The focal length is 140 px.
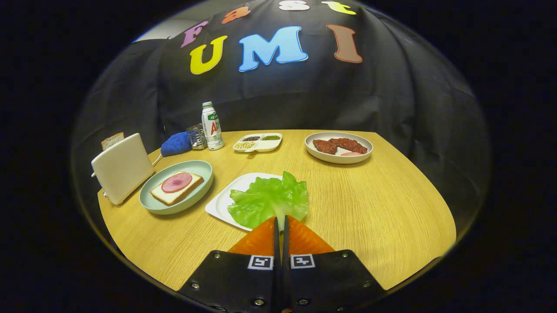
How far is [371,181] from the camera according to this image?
0.26 meters

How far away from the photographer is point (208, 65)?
0.61 m

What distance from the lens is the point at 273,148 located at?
442mm

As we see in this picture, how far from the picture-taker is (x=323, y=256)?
0.07 metres

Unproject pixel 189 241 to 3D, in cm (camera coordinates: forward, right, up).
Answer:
(15.3, -14.7, -14.2)

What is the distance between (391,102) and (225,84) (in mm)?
907

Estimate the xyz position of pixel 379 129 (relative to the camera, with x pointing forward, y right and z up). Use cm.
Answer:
(57.6, 48.2, 18.6)

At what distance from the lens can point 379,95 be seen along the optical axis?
1.660ft

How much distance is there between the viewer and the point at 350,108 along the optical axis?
577 mm

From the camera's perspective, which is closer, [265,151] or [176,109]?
[265,151]

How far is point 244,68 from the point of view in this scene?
1.950 feet

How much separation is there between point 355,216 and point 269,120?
2.131 ft

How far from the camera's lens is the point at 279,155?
1.361 feet

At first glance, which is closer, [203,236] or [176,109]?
[203,236]

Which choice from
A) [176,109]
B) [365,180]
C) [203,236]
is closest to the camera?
[203,236]

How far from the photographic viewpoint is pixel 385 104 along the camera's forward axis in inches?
20.22

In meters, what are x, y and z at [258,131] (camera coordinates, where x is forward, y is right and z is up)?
(0.716, -0.127, 0.186)

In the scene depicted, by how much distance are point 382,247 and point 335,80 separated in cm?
71.4

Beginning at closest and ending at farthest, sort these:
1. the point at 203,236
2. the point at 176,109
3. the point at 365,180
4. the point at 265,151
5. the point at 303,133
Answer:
1. the point at 203,236
2. the point at 365,180
3. the point at 265,151
4. the point at 303,133
5. the point at 176,109

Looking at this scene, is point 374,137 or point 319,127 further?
point 319,127

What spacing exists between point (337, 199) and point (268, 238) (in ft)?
0.55

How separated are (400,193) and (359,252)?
0.17m

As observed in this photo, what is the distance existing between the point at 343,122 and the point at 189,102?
0.99m
